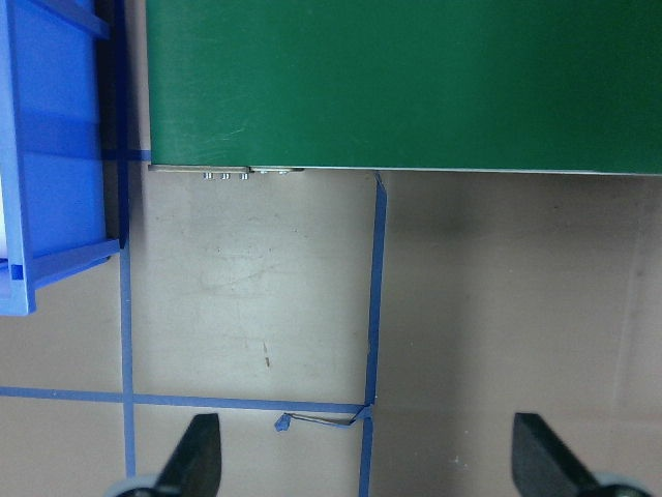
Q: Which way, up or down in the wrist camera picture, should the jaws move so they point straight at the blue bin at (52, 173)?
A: up
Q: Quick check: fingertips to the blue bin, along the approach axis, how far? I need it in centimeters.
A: 21.0 centimetres
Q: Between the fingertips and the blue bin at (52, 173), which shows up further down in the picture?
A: the fingertips
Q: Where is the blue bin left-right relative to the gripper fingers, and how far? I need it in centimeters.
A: 22.6 centimetres left
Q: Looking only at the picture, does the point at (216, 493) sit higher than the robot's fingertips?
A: no
